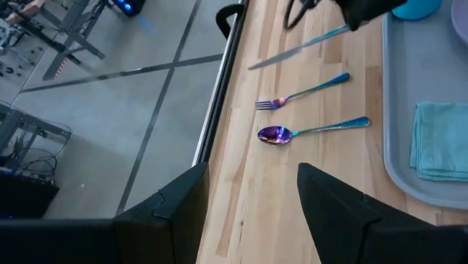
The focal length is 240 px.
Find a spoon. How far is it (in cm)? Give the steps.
Pixel: (275, 135)
Endpoints: (258, 137), (368, 125)
Size in pixels = sqrt((368 - 258)^2 + (137 - 125)^2) = 111 px
True size ≈ 20.1 cm
Distance = focal length * true size / size in pixels = 240 * 20.1 / 111 = 43.5 cm
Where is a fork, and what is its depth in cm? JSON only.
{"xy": [270, 105], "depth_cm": 53.0}
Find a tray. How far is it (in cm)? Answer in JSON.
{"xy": [425, 50], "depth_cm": 42.5}
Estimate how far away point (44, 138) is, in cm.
281.3
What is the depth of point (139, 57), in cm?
265.1
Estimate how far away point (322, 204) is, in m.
0.08
